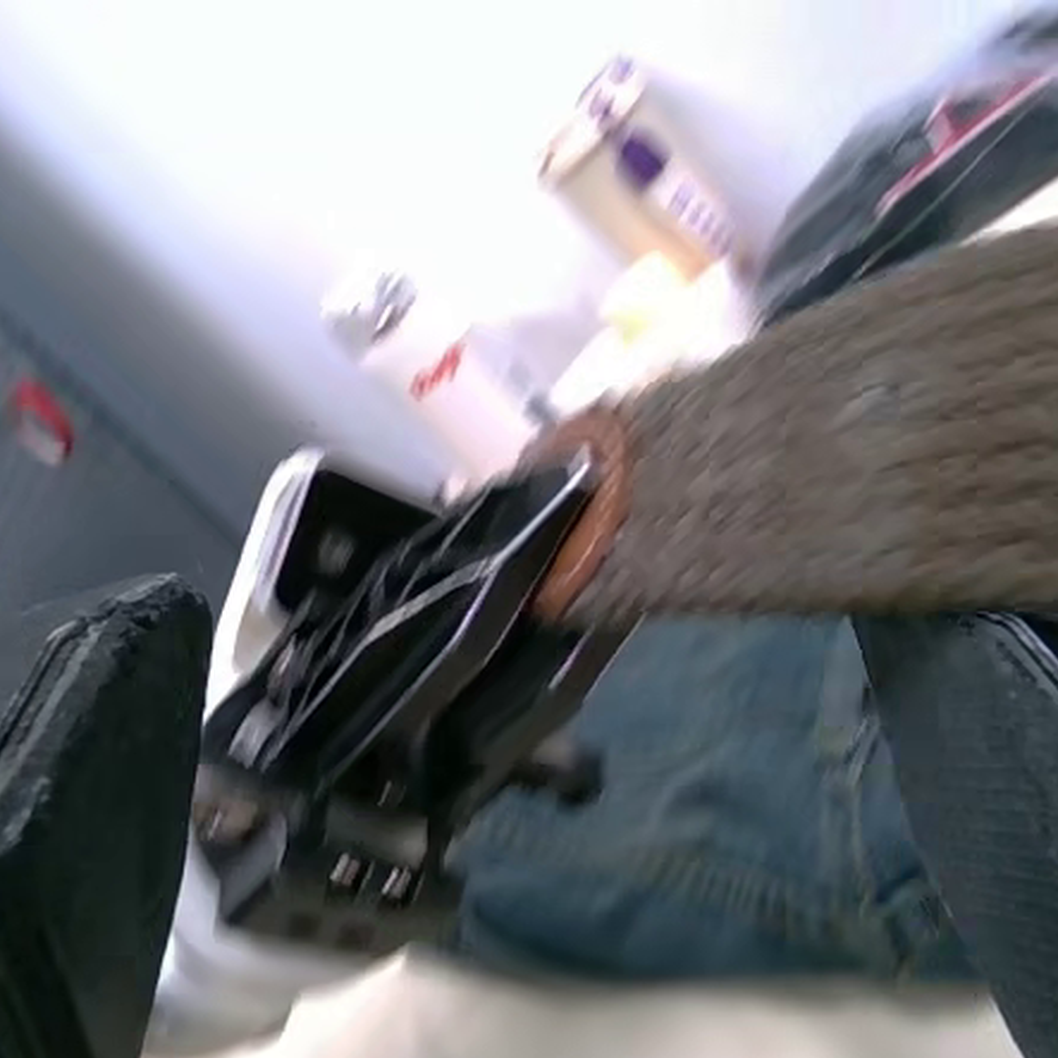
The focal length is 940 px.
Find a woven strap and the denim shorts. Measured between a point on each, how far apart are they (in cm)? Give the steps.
Woven strap: pixel (1001, 428), depth ≈ 6.6 cm
Denim shorts: pixel (743, 846), depth ≈ 27.5 cm
Offset across the image ≈ 10.1 cm
Depth offset = 27.5 − 6.6 = 20.9 cm
Total distance = √(offset across the image² + depth offset²) = √(10.1² + 20.9²) = 23.2 cm
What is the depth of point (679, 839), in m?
0.300
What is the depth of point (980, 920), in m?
0.077
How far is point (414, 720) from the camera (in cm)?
13.5
